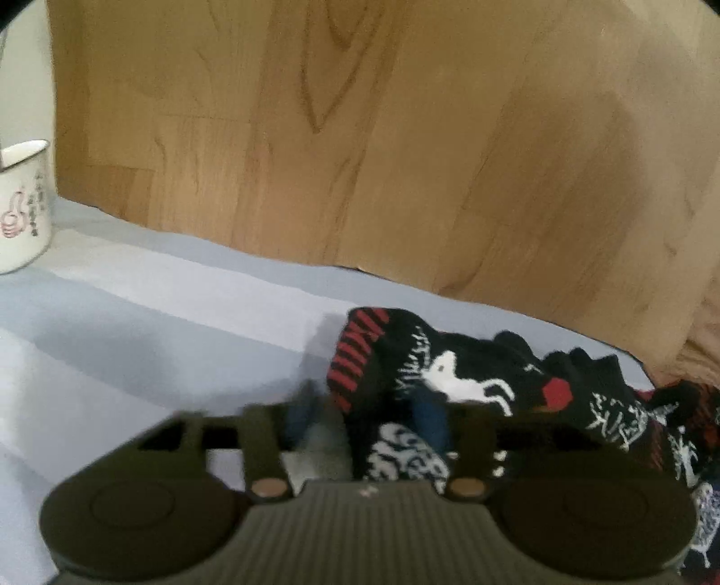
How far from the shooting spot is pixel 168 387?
147mm

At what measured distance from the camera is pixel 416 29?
6.66 inches

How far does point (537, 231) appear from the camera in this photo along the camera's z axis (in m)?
0.284

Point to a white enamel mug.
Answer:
[23, 201]

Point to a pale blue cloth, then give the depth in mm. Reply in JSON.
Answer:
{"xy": [135, 341], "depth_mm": 159}

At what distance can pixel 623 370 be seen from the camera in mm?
318

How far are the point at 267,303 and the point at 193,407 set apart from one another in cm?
9.7

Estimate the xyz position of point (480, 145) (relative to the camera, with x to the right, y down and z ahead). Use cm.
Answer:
(9.0, -13.0, 23.4)

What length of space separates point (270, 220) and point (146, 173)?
126 millimetres

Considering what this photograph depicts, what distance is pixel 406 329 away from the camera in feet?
0.586

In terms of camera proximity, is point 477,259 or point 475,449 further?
point 477,259

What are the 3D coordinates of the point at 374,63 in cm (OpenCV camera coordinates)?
(0.4, -17.3, 19.0)

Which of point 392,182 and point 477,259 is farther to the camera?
point 477,259

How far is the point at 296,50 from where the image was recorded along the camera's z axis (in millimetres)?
179

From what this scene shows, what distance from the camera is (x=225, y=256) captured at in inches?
9.99

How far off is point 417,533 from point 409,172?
0.251 metres

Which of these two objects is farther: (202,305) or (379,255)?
(379,255)

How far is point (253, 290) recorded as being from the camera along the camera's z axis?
0.759 feet

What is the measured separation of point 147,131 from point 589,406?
0.385m
